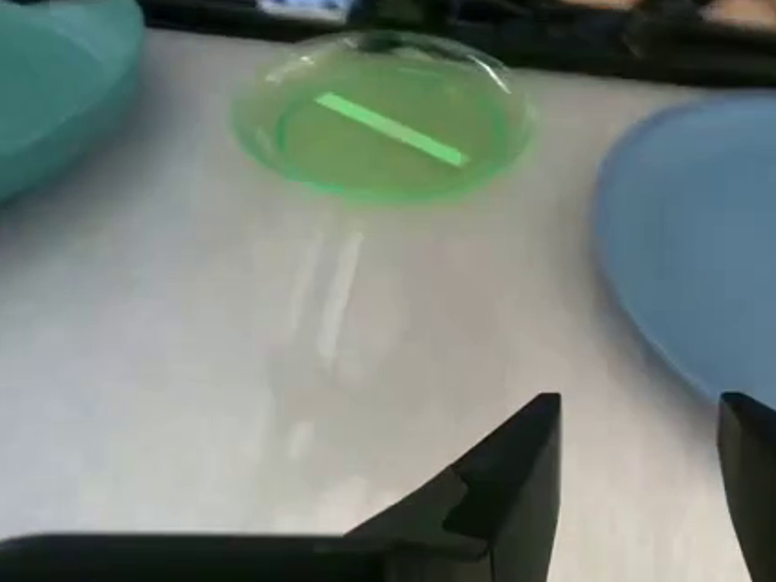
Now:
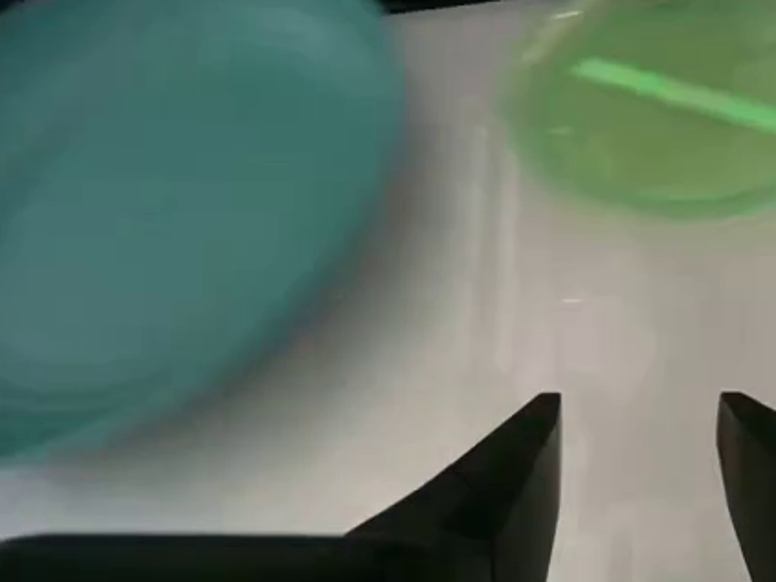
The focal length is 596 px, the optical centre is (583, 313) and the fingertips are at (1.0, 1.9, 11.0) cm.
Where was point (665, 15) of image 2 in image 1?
[390, 77]
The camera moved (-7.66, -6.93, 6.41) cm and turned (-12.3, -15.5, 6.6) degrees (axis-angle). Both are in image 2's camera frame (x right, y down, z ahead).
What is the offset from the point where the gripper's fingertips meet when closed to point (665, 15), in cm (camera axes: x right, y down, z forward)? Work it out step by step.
In image 1: (390, 77)
Lens distortion: small
With the camera's turn undone = (390, 77) rotated by (12.3, 15.5, -6.6) degrees = (512, -51)
Disparity in x = 512 - 665 = -153 px
Pixels from centre = 512 - 583 = -71 px
Depth = (focal length * move right - pixels from centre * move ahead) / disparity = (596 * (-7.66) - (-71) * 6.41) / (-153) = (-4565.36 - (-455.11)) / (-153) = -4110.25 / (-153) = 26.9 cm
Right of the camera = (x - centre x) * depth / focal length = (665 - 583) * 26.9 / 596 = 3.7 cm
Down from the camera = (y - centre y) * depth / focal length = (15 - 313) * 26.9 / 596 = -13.4 cm
Offset = (right, down, depth) - fingertips = (3.7, -13.4, 26.9) - (1.0, 1.9, 11.0) = (2.7, -15.3, 15.9) cm
If I closed now, would that point be between the fingertips? no
